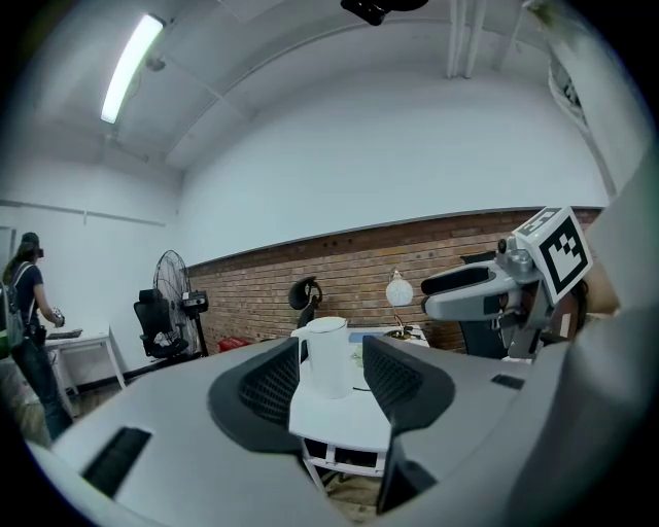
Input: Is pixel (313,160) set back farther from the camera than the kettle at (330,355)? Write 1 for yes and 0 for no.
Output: 1
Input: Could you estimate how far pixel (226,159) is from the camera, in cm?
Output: 152.0 cm, roughly.
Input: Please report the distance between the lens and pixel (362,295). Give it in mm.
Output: Maybe 1118 mm.
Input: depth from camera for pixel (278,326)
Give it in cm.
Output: It's about 137.2 cm away.
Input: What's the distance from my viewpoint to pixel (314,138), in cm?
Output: Somewhere near 109.8 cm.
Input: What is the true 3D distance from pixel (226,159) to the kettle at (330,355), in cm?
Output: Just about 234.6 cm.
